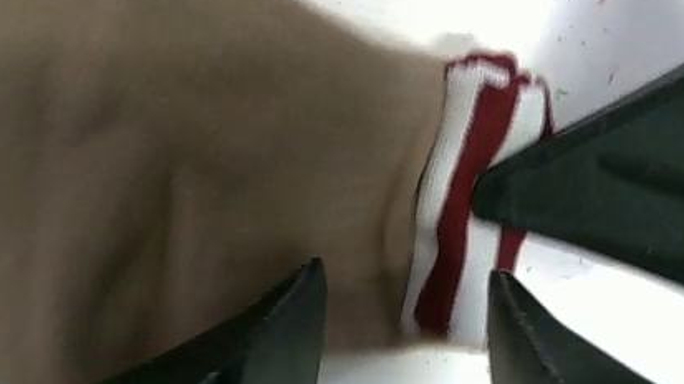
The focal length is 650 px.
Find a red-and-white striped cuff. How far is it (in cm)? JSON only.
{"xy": [497, 108], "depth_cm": 16.5}
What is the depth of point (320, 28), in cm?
15.2
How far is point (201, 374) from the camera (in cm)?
8.3
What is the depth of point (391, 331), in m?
0.183
